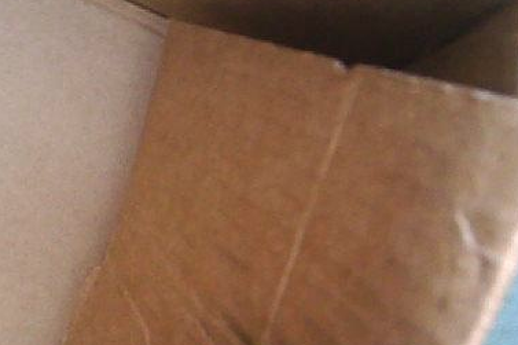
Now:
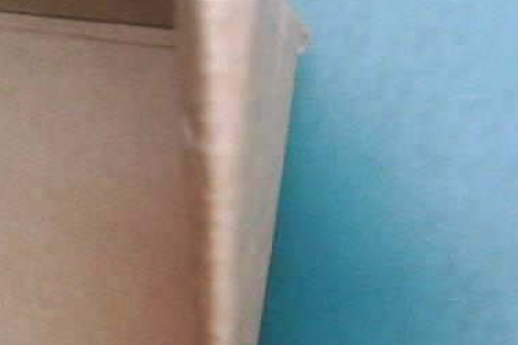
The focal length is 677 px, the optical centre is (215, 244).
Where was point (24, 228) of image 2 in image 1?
[31, 195]
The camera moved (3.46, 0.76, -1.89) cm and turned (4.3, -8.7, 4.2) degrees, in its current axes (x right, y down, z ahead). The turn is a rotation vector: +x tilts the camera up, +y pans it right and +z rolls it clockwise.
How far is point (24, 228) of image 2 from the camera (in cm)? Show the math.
Match in image 1: (31, 195)
Lens distortion: small
Without the rotation = (31, 195) rotated by (-4.3, 8.7, -4.2) degrees = (137, 256)
Shift in x = 137 − 24 = 113 px
Pixels from centre = 137 − 215 = -78 px
Depth = (focal length × move right − pixels from centre × move ahead) / shift = (677 × 3.46 − (-78) × (-1.89)) / 113 = (2342.42 − 147.42) / 113 = 2195 / 113 = 19.4 cm
